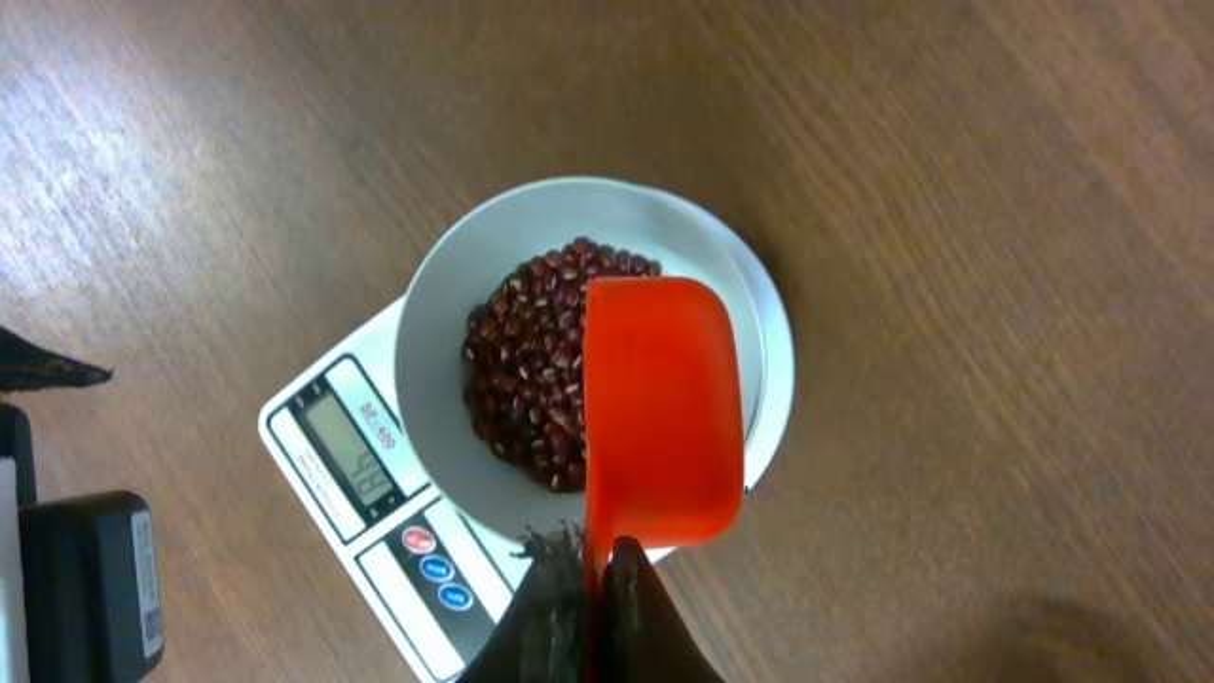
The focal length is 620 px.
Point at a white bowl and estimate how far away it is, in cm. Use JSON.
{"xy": [630, 217], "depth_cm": 21.6}
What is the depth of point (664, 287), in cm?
11.9
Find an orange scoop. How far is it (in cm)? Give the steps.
Pixel: (664, 387)
Opposite edges: (663, 277), (663, 545)
Span in the image = 545 - 277 = 268 px
Physical span ≈ 4.9 cm
Depth = focal length * physical span / span in the image = 620 * 4.9 / 268 = 11.3 cm
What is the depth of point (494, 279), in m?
0.235
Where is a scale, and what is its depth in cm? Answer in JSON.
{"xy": [437, 570], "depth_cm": 26.6}
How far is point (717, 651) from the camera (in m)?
0.274
